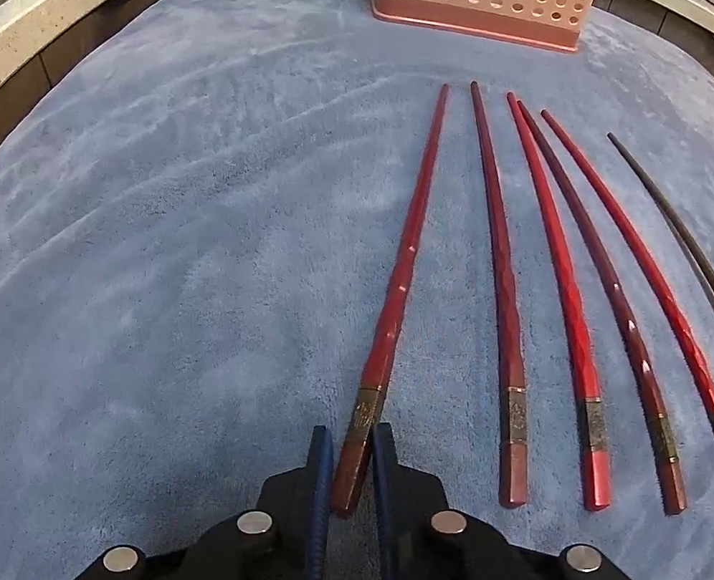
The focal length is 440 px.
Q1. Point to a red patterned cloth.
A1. This photo doesn't show any red patterned cloth.

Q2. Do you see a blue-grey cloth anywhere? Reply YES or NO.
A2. YES.

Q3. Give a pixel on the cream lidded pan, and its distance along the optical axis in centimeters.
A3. I can't find the cream lidded pan in this picture.

